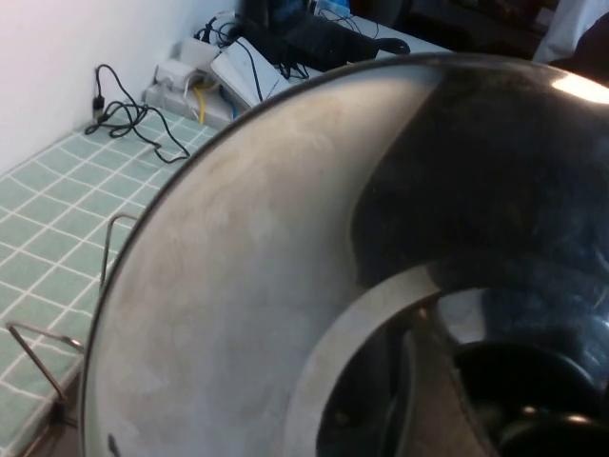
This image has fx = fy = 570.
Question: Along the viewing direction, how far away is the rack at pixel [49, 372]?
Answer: 495 mm

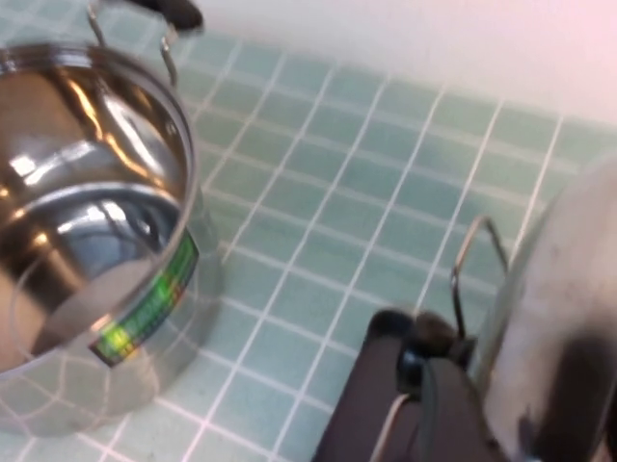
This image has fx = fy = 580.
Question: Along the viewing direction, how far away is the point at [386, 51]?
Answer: 488 mm

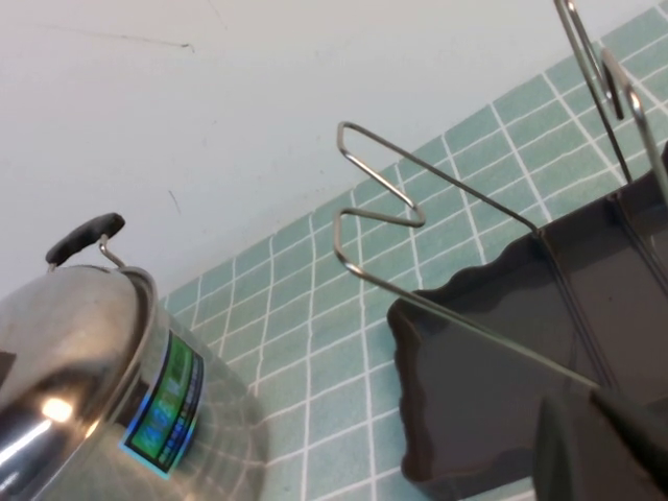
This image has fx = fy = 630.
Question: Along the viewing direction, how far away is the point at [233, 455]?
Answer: 380 mm

